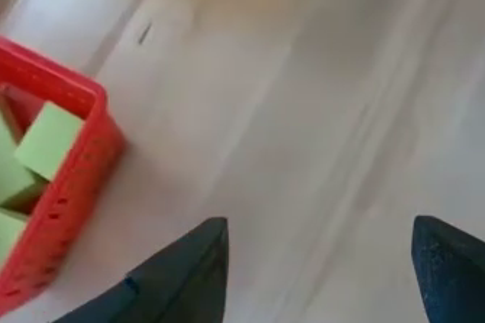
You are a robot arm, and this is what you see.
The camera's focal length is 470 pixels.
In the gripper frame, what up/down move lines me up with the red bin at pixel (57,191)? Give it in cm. You'd move 2.1 cm down.
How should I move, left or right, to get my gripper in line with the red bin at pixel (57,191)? Left, that's it.
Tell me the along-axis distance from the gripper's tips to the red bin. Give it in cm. The red bin: 7.4 cm.
